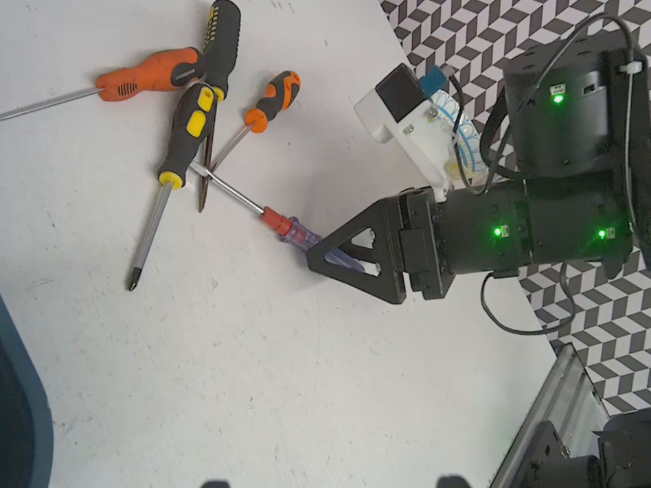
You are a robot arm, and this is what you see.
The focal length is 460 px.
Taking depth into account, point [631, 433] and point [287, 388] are 29.0 cm apart.
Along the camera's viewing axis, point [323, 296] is 37.7 cm out.
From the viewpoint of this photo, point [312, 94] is 49.0 cm away.
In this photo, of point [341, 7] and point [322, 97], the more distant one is point [341, 7].
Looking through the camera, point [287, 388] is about 31.5 cm away.
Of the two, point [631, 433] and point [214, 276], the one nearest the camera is point [214, 276].
